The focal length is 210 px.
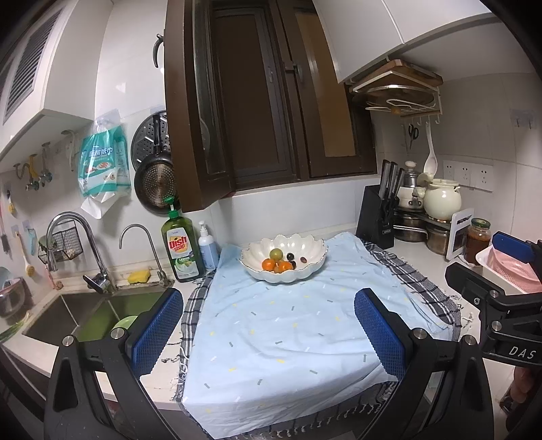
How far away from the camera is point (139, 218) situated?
0.70m

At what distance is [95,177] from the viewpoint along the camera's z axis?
54.7cm

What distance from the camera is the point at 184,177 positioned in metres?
0.44

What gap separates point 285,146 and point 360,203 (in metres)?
0.41

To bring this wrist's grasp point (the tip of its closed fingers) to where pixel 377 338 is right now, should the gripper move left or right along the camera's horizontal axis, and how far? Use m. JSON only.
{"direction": "right", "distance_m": 0.052}

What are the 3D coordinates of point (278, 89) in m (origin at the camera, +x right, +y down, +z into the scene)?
(0.046, -0.623, 0.767)

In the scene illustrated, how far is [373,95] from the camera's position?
1.868 feet

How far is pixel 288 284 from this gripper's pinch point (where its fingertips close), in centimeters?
48.1

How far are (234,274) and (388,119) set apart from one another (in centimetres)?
91.3

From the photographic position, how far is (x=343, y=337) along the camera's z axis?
1.187 ft

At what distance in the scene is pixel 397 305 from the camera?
1.335ft

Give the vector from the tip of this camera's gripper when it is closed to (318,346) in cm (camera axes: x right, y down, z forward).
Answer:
(9.9, 19.3, 22.5)

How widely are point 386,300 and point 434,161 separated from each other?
1.822ft

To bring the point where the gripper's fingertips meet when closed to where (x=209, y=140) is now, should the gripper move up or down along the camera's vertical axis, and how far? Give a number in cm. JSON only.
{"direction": "up", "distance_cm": 33.9}

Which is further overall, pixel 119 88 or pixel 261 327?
pixel 119 88

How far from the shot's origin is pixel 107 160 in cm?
56.4

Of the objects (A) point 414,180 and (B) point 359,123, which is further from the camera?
(B) point 359,123

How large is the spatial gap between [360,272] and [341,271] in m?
0.06

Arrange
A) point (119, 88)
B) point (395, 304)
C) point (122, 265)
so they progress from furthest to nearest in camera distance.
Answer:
point (122, 265), point (119, 88), point (395, 304)

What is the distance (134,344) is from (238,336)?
15.73 inches

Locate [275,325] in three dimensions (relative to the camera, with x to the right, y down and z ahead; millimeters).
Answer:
(15, 216, 435)

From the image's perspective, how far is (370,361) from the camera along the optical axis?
0.947 ft

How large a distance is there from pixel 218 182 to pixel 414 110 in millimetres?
770

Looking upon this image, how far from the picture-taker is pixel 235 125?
2.643 ft

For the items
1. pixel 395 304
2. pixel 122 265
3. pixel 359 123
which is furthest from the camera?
pixel 359 123

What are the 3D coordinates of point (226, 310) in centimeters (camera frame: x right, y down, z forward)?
(-10.9, 20.9, 50.6)
